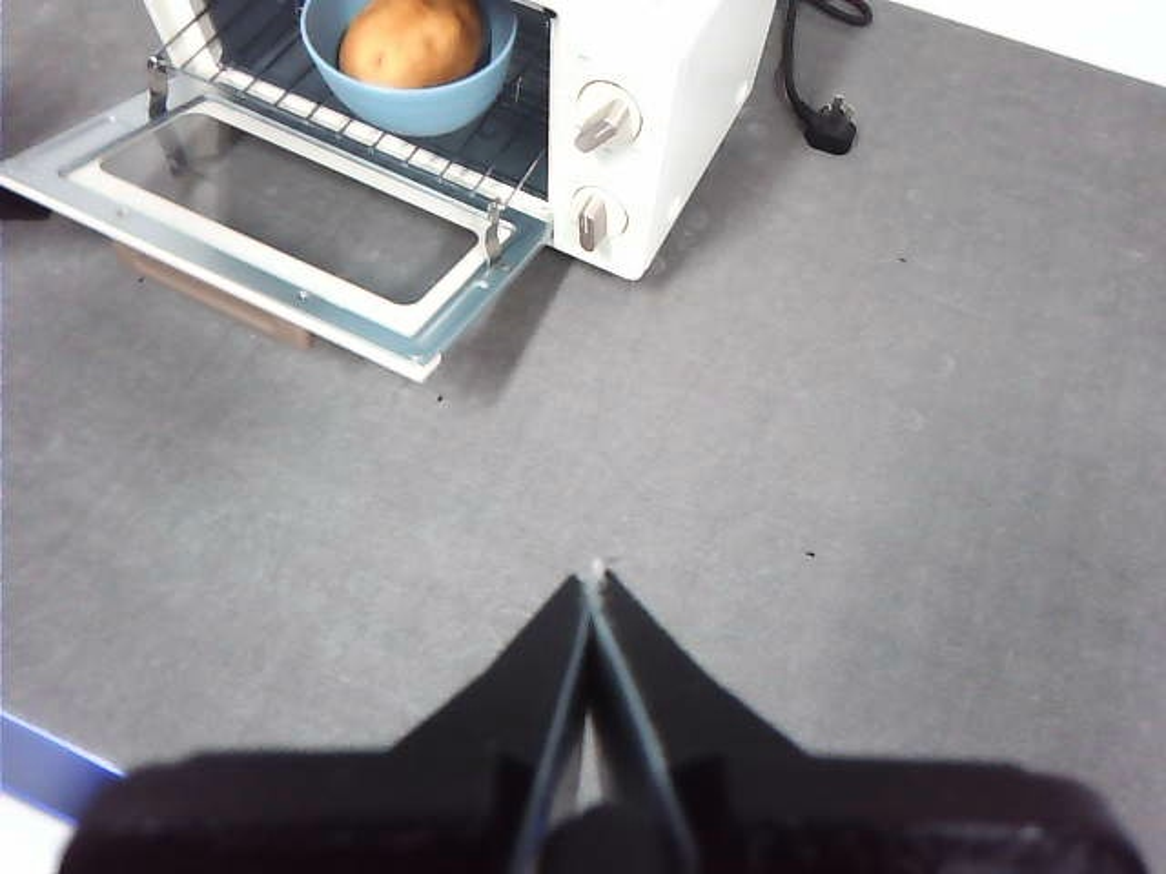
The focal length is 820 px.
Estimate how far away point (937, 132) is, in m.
0.663
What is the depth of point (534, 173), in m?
0.544
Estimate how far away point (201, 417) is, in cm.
50.3
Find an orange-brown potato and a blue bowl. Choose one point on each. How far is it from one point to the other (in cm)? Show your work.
Orange-brown potato: pixel (403, 44), depth ≈ 46.9 cm
Blue bowl: pixel (434, 110), depth ≈ 47.9 cm
Offset across the image ≈ 3.6 cm
Depth offset = 47.9 - 46.9 = 1.0 cm
Distance = √(offset across the image² + depth offset²) = √(3.6² + 1.0²) = 3.7 cm
